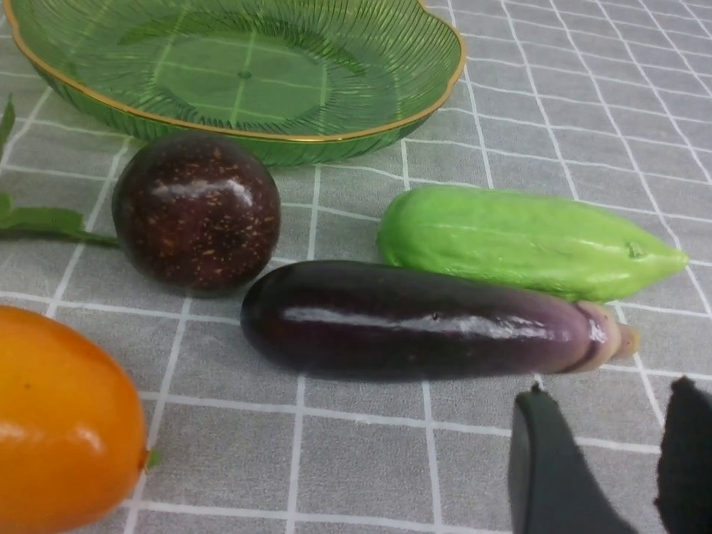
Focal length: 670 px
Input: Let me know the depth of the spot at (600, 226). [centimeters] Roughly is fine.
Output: 29 cm
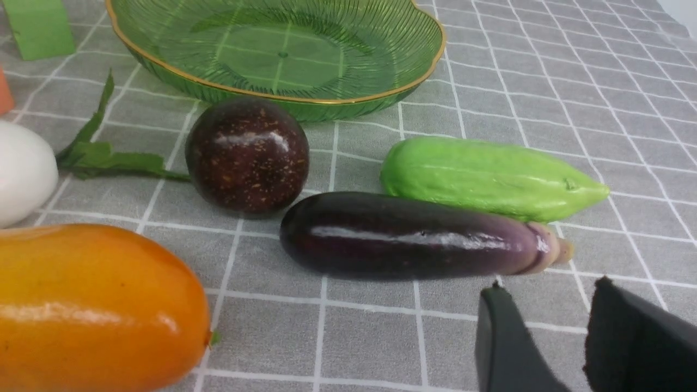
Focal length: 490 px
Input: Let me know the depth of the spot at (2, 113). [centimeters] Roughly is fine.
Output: 30 cm
